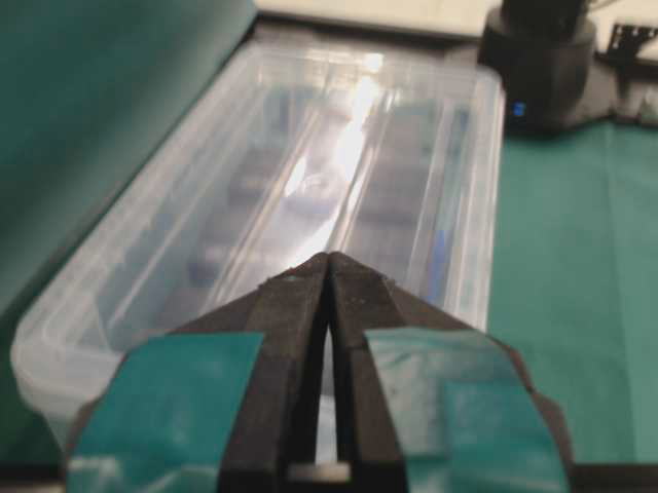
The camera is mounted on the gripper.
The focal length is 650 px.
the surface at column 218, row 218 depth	42 centimetres
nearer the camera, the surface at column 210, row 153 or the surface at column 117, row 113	the surface at column 210, row 153
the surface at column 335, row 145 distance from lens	49 centimetres
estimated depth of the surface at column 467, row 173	39 centimetres
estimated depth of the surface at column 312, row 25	90 centimetres
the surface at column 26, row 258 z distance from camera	50 centimetres
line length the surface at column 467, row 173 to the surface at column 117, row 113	35 centimetres
